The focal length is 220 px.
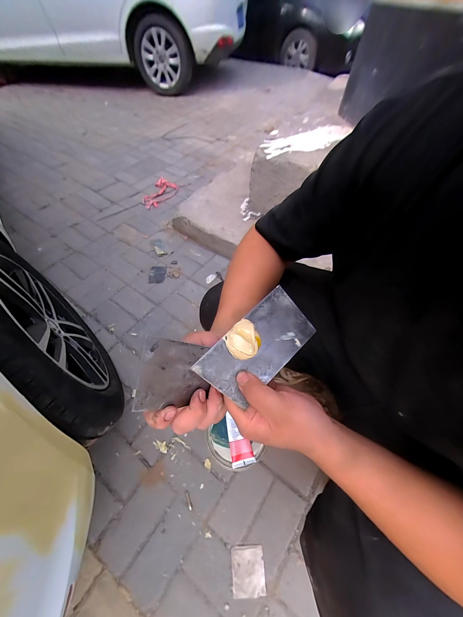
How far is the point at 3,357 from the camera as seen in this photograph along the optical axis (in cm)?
31.1

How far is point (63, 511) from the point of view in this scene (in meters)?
0.270

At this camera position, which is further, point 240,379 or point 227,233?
point 227,233

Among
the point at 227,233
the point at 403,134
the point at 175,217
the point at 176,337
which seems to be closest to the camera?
the point at 403,134

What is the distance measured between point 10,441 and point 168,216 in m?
1.266

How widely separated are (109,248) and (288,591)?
1376mm

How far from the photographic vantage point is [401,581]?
251mm

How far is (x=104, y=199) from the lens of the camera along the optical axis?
1335 mm

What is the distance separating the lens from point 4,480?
204 mm

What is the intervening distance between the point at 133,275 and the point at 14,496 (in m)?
0.909

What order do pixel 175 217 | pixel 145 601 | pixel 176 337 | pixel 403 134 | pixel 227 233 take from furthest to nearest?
1. pixel 175 217
2. pixel 227 233
3. pixel 176 337
4. pixel 145 601
5. pixel 403 134

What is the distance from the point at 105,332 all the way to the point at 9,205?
1094 millimetres

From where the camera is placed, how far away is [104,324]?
2.849 ft

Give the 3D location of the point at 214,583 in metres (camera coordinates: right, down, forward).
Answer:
(-0.041, 0.646, 0.517)

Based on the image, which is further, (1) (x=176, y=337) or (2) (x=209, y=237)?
(2) (x=209, y=237)

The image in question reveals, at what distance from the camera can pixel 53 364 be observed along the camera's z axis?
397mm

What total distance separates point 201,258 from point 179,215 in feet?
0.852

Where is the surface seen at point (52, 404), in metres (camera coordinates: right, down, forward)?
(-0.288, 0.154, 0.354)

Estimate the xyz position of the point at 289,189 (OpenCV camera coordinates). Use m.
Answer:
(0.238, -0.492, 0.907)

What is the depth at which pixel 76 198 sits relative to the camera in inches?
54.27

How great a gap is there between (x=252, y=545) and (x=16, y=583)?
55.8cm

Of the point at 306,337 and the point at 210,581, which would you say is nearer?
the point at 306,337

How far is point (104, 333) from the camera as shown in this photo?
0.850 meters
